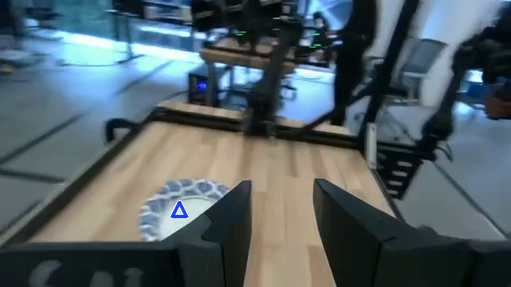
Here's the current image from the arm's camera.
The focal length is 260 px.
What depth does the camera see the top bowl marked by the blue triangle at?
19.5 inches.
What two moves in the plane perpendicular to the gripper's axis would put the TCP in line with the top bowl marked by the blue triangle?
Left by 6.3 inches; down by 8.9 inches.
